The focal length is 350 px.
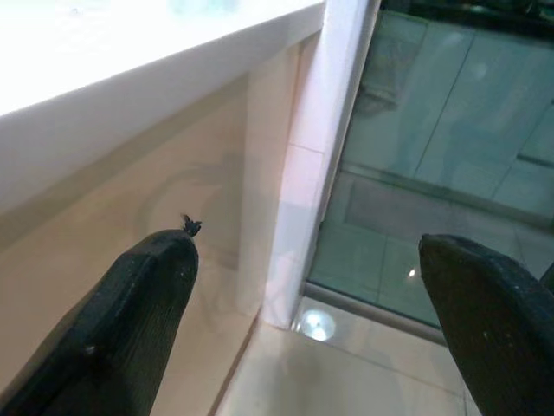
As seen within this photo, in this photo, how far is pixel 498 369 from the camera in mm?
69

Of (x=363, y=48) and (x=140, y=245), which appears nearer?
(x=140, y=245)

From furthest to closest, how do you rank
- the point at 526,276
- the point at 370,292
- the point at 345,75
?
1. the point at 370,292
2. the point at 345,75
3. the point at 526,276

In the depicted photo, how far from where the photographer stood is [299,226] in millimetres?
771

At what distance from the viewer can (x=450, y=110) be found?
76.3 cm

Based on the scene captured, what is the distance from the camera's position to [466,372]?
0.079 metres

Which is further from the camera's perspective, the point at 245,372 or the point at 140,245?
the point at 245,372

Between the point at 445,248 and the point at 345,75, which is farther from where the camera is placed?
the point at 345,75

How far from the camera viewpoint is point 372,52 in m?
0.703

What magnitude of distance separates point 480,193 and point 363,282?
0.401m

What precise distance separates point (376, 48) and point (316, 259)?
58.8 cm

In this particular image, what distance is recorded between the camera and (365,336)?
0.945 meters

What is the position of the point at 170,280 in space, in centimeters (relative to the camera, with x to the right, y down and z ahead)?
(-2.5, 1.7, 8.0)

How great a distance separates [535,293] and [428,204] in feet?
2.884

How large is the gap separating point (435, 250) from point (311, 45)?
0.522 m

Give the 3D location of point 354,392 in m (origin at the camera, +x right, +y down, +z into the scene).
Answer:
(0.184, 0.449, 0.855)

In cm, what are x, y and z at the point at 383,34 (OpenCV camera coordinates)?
(20.3, -33.6, 68.1)

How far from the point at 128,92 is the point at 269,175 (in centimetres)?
42.1

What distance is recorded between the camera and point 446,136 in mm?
795

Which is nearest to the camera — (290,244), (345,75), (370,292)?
(345,75)

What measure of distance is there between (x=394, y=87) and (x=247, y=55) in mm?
529

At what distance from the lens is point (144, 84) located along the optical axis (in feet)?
0.612

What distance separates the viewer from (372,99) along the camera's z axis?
0.763 meters
